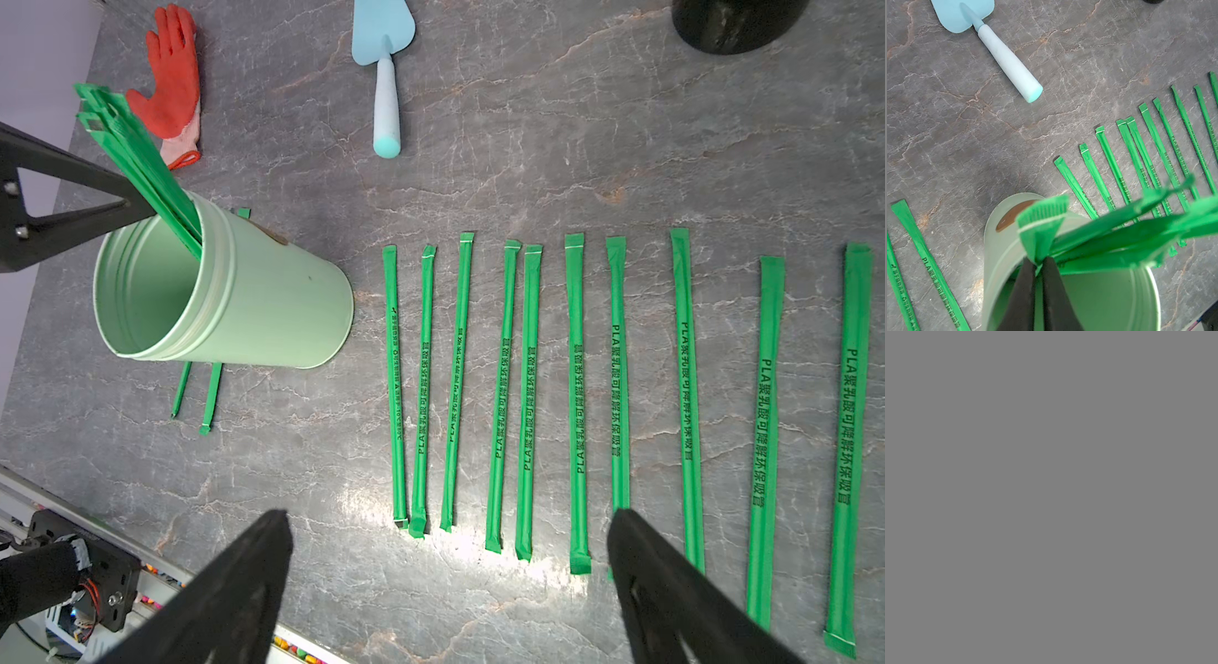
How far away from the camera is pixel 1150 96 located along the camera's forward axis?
329 millimetres

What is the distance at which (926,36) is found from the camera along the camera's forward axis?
207 mm

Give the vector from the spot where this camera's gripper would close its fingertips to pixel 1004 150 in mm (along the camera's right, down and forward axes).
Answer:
(-55, -68, 145)

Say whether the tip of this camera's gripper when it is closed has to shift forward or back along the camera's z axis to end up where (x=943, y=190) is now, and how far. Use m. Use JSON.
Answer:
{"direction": "forward", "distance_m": 0.118}

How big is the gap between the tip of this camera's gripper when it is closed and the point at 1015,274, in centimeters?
1.5

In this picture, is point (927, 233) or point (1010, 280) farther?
point (927, 233)

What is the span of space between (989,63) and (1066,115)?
122 millimetres

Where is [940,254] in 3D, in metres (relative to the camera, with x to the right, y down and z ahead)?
(-0.134, 0.100, 0.212)

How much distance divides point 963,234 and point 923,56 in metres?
0.207

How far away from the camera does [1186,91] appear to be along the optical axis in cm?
35.9

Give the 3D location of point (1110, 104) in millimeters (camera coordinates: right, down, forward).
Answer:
(89, -90, 300)

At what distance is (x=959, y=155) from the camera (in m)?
0.220

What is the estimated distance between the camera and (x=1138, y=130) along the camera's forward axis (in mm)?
315

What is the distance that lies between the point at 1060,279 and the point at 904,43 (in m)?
0.277

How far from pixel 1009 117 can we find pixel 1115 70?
0.610ft

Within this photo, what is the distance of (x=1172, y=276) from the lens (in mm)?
343

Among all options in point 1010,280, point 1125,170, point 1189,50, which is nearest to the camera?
point 1010,280

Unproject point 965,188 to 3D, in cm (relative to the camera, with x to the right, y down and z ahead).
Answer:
(-10.8, 2.7, 22.2)

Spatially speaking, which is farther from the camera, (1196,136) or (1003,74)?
(1196,136)

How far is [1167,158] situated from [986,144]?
0.295 metres

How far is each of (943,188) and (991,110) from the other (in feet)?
0.357

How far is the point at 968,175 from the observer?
0.224 m

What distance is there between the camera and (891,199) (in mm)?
194

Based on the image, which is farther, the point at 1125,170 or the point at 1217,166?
the point at 1217,166

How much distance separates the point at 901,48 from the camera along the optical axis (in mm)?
198

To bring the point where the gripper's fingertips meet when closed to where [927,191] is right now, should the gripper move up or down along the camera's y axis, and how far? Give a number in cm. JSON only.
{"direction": "up", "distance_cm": 2.0}

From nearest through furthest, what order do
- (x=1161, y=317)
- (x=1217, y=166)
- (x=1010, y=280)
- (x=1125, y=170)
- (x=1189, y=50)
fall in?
1. (x=1010, y=280)
2. (x=1125, y=170)
3. (x=1161, y=317)
4. (x=1189, y=50)
5. (x=1217, y=166)
